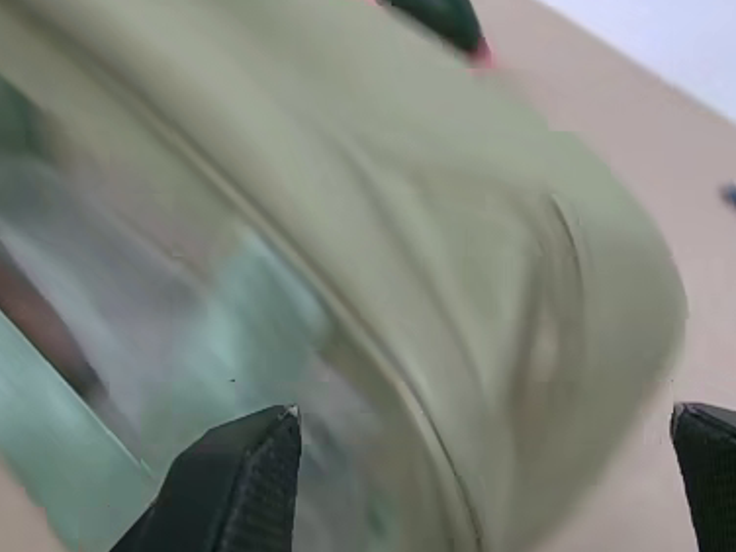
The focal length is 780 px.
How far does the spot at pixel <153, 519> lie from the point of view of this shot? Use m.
Around 0.071 meters.
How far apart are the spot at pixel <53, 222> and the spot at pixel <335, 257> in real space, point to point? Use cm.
Around 10.5 centimeters.
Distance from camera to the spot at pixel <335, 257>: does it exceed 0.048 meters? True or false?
true
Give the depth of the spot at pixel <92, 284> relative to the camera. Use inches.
About 7.3 inches from the camera.
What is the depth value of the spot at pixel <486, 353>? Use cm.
11.4 centimeters, roughly.
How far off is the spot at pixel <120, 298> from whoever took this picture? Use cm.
Roughly 17.9 centimeters.
